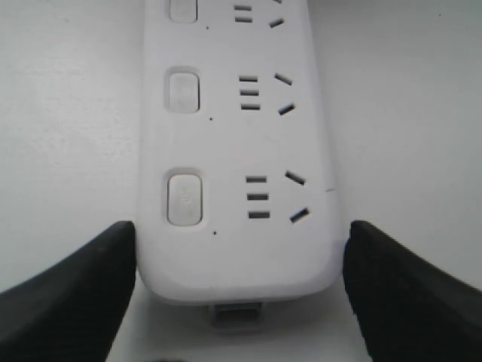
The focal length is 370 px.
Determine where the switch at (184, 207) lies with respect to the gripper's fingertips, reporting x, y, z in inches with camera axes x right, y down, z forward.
(-0.8, -0.7, 0.0)
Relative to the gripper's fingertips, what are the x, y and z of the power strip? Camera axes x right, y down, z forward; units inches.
(-0.1, -0.6, -0.1)
